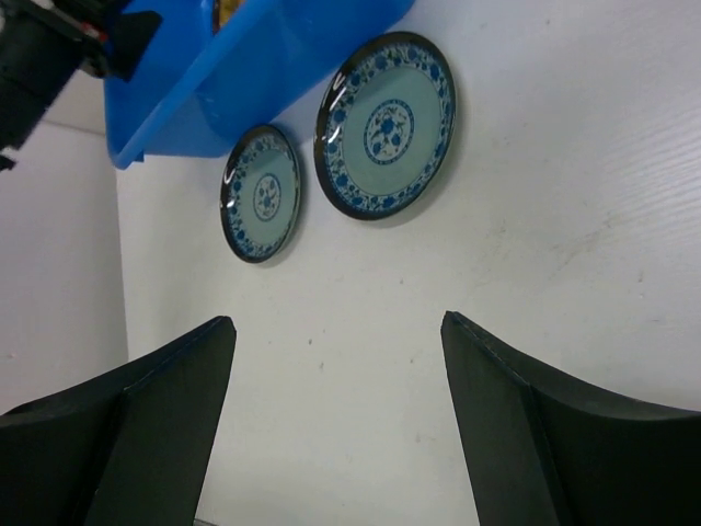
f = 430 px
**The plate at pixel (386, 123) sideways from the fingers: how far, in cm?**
3.4 cm right

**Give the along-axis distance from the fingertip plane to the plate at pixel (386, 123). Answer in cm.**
24.1 cm

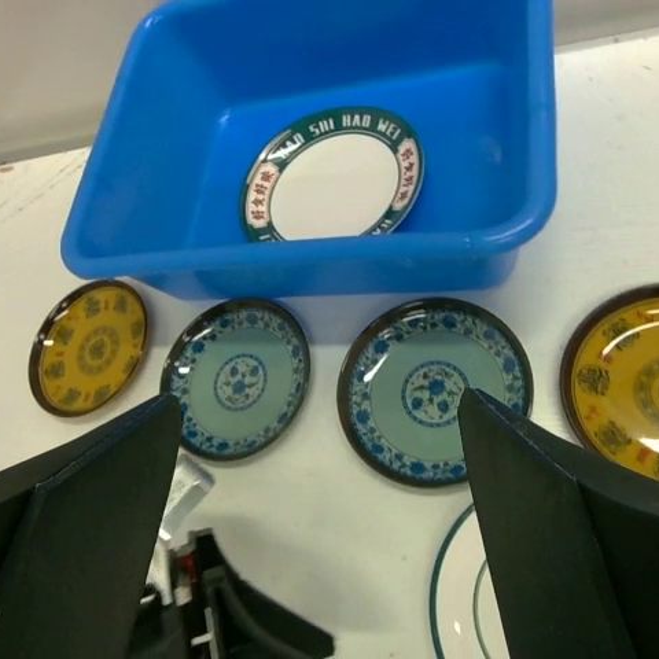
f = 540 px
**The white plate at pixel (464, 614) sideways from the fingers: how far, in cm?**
9.2 cm right

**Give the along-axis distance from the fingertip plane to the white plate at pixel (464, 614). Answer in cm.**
0.7 cm

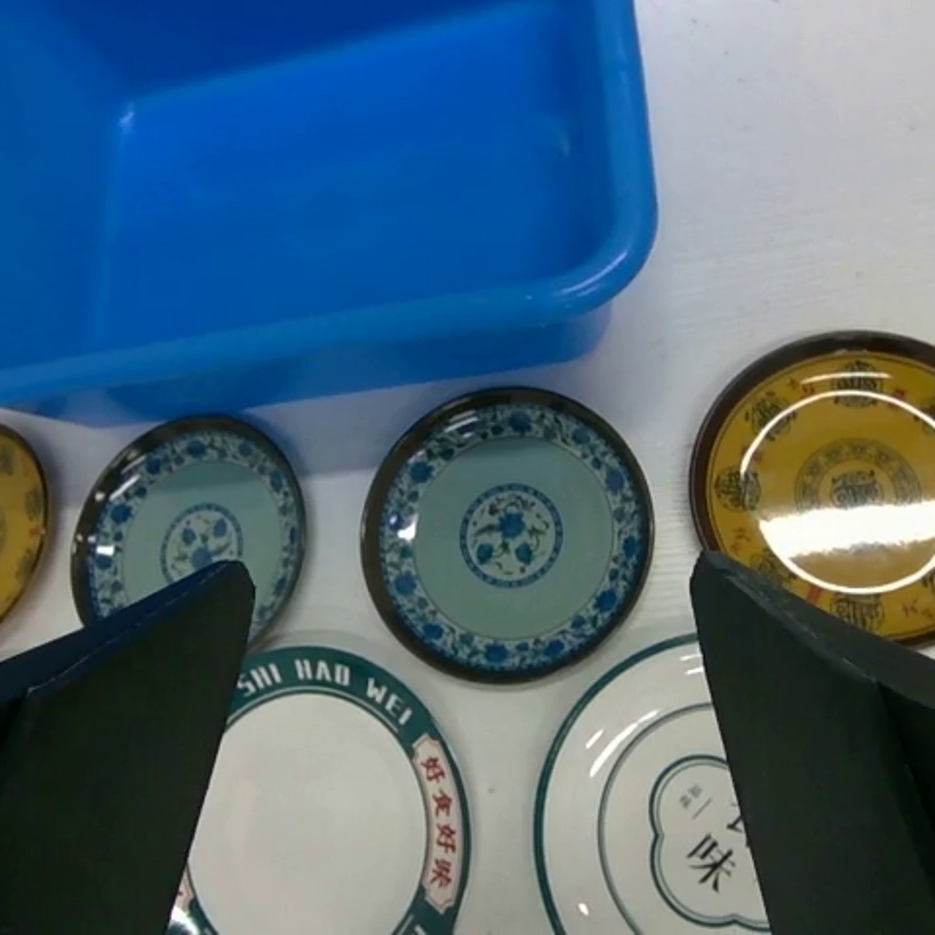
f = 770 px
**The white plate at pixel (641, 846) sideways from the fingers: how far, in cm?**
7.1 cm right

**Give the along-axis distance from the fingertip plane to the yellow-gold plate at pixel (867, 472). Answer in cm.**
15.1 cm

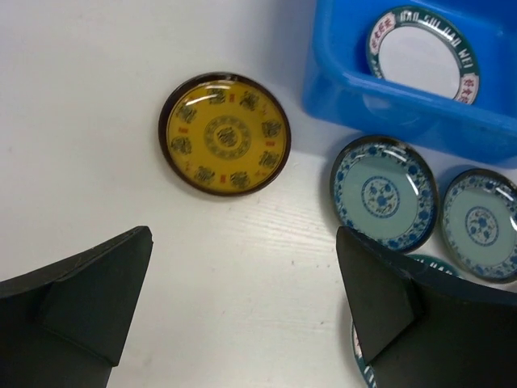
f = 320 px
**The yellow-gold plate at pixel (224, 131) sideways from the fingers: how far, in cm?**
3.5 cm left

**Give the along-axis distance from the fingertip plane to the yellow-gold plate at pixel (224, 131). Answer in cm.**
21.0 cm

